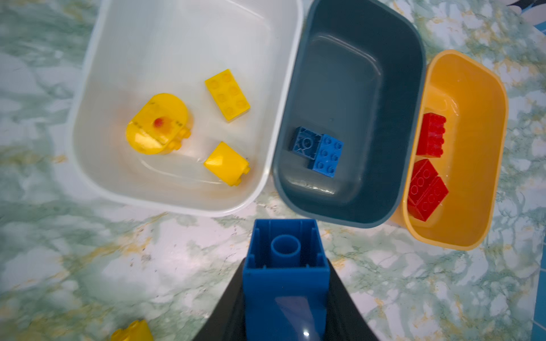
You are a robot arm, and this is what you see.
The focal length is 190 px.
Quick check: is the six-stud yellow brick at [224, 89] more than 5 centimetres wide?
A. No
B. Yes

A

Horizontally in the photo, is the path from the white tub at [162, 45] to the blue brick at [328, 153] to the right or to the left?
A. right
B. left

A

Is the blue brick at [328, 153] narrow enough to go between the gripper's fingers at their full opening of 7 centimetres?
A. Yes
B. No

A

The blue brick at [328, 153] is the target. Which way does the six-stud yellow brick at [224, 89] have to move in the image to reach it, right or left?
A. left
B. right

B

